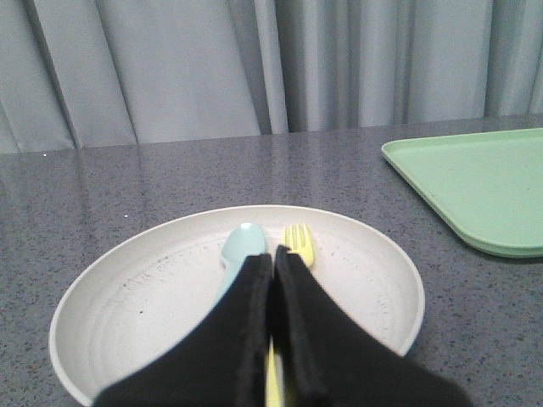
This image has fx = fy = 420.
* **camera range gap the point at column 6, row 133 over the point at column 225, row 190 (cm):** 18.2
* **depth reading for the point at column 458, row 15 (cm):** 58.1
* **further back: the point at column 334, row 337 or the point at column 310, row 200:** point at column 310, row 200
